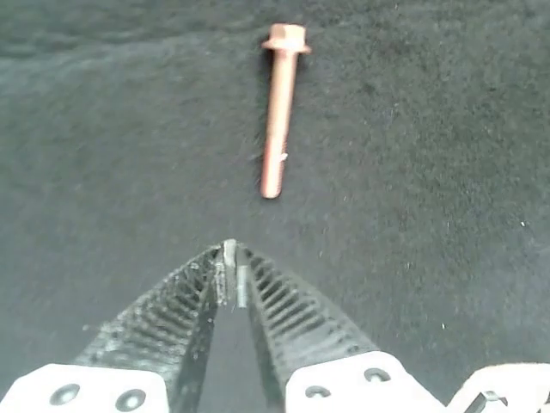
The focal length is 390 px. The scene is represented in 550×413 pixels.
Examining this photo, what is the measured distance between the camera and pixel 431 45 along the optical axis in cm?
16.1

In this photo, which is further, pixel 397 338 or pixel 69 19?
pixel 397 338

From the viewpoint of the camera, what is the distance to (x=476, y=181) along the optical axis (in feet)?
0.59

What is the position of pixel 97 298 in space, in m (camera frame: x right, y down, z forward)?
(-0.078, 0.045, 0.180)

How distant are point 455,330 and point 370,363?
146 millimetres

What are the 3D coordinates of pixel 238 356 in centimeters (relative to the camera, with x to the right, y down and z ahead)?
(-1.4, 7.8, 19.7)

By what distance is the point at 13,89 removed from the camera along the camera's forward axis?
156 millimetres

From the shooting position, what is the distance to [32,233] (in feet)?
0.56

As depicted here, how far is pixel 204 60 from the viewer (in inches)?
6.17

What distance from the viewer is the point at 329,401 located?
0.07m

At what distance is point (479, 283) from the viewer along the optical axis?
0.20m

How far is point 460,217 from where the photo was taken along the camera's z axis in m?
0.18

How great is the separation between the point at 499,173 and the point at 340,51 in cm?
9.3

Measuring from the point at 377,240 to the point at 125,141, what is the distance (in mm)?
120

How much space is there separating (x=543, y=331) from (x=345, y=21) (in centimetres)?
18.8

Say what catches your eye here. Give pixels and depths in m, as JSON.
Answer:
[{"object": "copper bolt", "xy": [279, 111], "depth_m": 0.161}]
